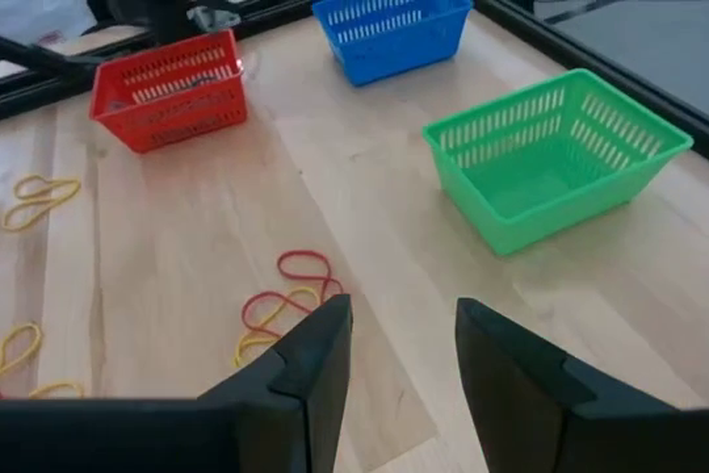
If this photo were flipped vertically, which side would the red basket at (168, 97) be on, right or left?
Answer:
left
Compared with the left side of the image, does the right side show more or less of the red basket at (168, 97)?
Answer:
less
